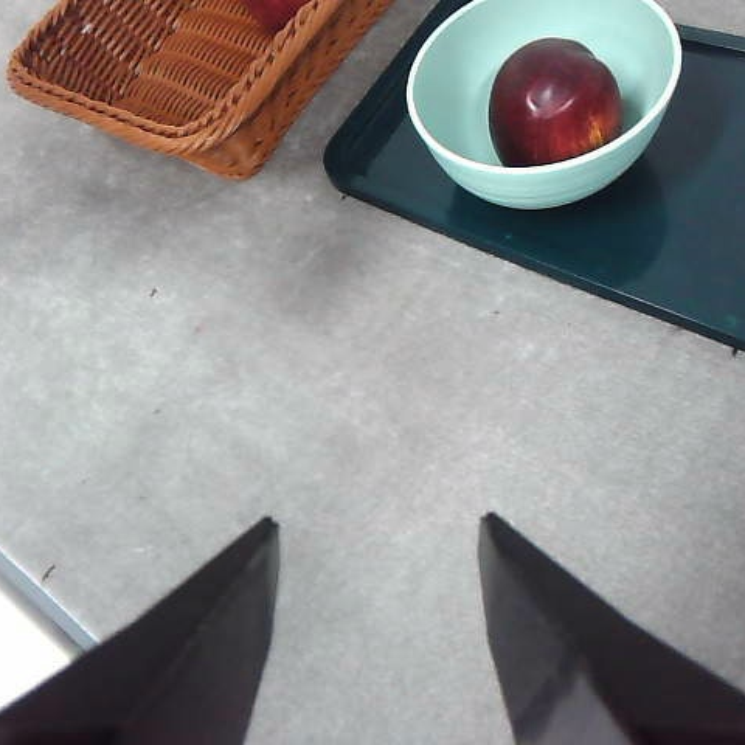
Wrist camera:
What's the straight-line gap from fingertip to the dark tray seen at (x=727, y=236) (centimetres)? Tell me briefly. roughly 26.5 cm
Vertical offset of the teal ceramic bowl seen at (x=630, y=34) w.r.t. gripper axis, gripper frame. Use centimetres. Tell me briefly. About 10.0 cm up.
remaining fingertip advance to the teal ceramic bowl seen at (x=630, y=34) (centimetres)? Tell me briefly. Something like 26.1 cm.
distance left right from fingers to the teal ceramic bowl seen at (x=630, y=34) (centimetres)? Tell me briefly. Roughly 12.0 cm to the right.
